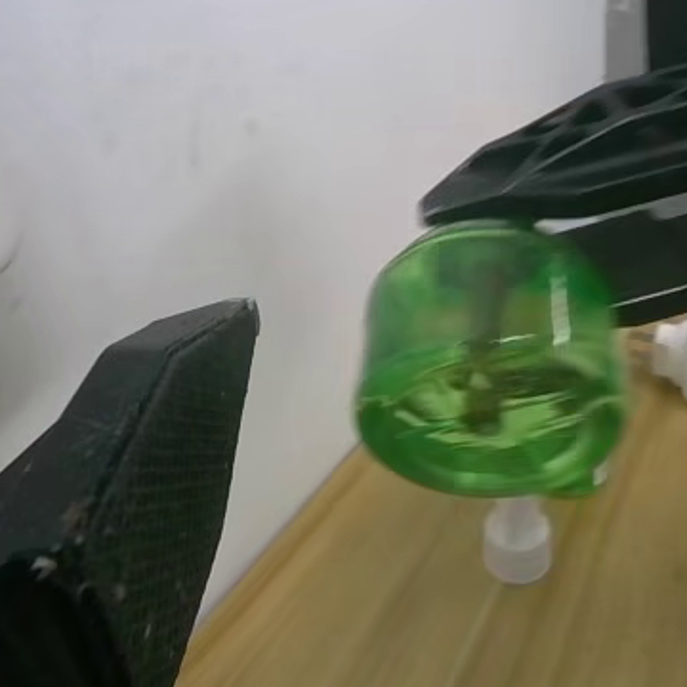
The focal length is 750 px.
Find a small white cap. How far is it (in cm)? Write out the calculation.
Location: (533, 525)
Opposite edges: (485, 541), (550, 541)
Apparent span = 550 - 485 = 65 px
Physical span: about 2.6 cm
Distance = focal length * physical span / apparent span = 750 * 2.6 / 65 = 30.0 cm
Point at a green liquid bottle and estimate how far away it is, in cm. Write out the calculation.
Location: (489, 395)
Opposite edges: (491, 224), (491, 495)
Apparent span = 495 - 224 = 271 px
Physical span: about 4.7 cm
Distance = focal length * physical span / apparent span = 750 * 4.7 / 271 = 13.0 cm
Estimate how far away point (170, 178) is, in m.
0.240
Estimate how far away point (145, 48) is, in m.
0.224
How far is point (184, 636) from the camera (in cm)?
7.5
